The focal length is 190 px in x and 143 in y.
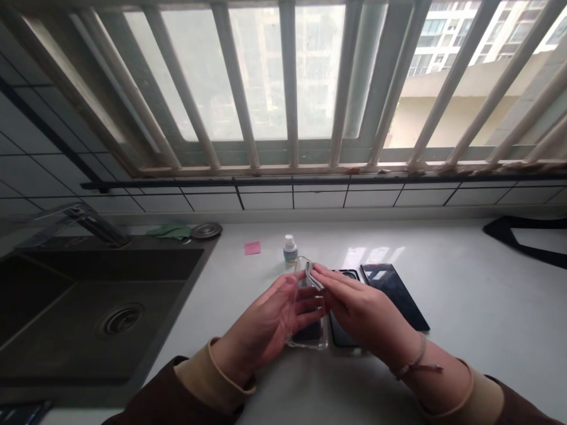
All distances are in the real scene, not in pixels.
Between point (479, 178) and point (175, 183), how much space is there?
2.588ft

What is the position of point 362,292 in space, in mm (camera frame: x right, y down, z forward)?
(108, 146, 249)

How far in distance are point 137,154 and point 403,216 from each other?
2.489 feet

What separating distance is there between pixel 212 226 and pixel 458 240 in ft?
2.251

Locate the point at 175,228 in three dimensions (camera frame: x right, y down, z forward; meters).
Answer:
(-0.300, 0.061, 0.552)

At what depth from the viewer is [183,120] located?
15.889 feet

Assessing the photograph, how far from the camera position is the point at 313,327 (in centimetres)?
27.8

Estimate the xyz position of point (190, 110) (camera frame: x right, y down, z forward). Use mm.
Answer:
(-187, -275, 399)

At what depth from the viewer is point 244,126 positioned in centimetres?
41.4

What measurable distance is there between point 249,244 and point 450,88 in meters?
0.610

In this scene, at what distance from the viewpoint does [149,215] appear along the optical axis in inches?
24.44

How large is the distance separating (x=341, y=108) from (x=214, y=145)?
30.0cm

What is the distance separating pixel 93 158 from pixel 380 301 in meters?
0.687

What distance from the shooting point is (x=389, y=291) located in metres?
0.364

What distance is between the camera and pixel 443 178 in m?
0.466

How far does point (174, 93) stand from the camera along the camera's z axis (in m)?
3.819

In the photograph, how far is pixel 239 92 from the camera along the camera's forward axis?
368mm

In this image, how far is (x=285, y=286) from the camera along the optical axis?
265 millimetres
